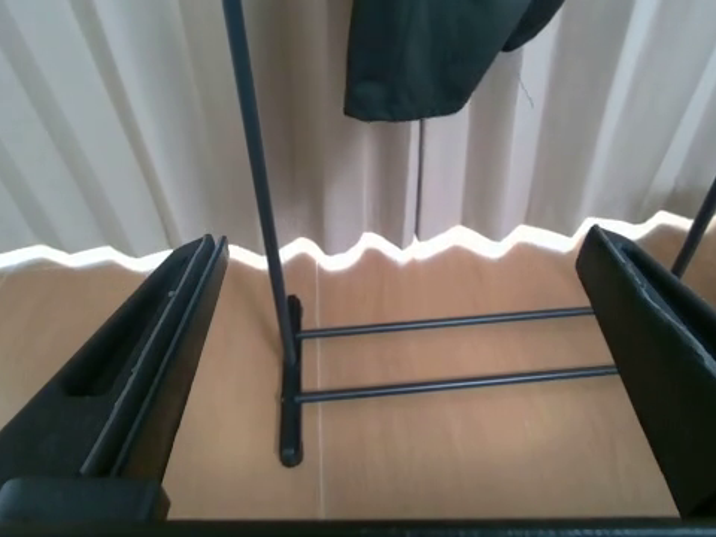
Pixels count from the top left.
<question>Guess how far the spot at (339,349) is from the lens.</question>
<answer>42.4 inches</answer>
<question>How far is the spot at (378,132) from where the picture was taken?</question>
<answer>43.0 inches</answer>
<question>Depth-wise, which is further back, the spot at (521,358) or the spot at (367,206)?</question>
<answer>the spot at (367,206)</answer>
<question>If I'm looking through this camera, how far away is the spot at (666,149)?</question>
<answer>46.5 inches</answer>
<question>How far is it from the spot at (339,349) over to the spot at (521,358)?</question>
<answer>15.4 inches</answer>
